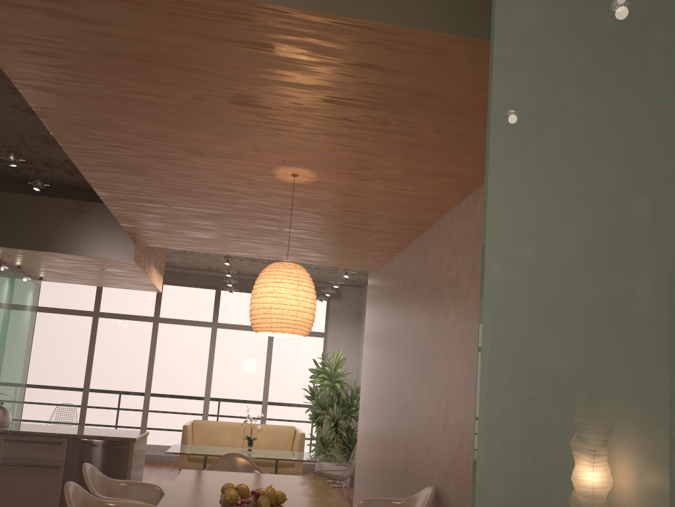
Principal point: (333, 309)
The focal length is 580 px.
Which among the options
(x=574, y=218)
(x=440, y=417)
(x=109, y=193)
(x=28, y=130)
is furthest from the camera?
(x=28, y=130)

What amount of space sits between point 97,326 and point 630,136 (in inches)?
403

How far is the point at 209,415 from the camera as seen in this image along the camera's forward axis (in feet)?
33.6

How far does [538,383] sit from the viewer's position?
0.94 meters

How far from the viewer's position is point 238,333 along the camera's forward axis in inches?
413

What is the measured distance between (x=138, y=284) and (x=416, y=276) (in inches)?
167

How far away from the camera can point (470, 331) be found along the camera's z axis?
3.60 metres

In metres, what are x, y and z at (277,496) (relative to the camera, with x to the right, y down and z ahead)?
(-0.30, 1.01, 3.16)

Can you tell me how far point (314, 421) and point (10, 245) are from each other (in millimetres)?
5637

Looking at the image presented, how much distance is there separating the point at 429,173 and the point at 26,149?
3.85 meters

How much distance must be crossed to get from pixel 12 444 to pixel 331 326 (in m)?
6.45

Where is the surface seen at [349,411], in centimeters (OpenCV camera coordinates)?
(28, 172, 986)

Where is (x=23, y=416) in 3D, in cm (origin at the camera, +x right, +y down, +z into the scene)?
(-520, 178, 977)

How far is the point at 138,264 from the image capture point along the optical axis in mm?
6297

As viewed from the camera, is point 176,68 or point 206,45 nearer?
point 206,45

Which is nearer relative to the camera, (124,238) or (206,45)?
(206,45)

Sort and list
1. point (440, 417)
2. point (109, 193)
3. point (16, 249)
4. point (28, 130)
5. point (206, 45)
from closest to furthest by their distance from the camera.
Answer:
point (206, 45)
point (440, 417)
point (109, 193)
point (28, 130)
point (16, 249)

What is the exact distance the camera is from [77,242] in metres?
5.99

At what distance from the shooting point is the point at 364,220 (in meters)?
4.58

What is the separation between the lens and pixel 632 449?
0.95m

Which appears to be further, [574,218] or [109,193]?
[109,193]

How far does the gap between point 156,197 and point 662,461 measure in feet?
13.4

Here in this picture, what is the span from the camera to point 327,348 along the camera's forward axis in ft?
35.2
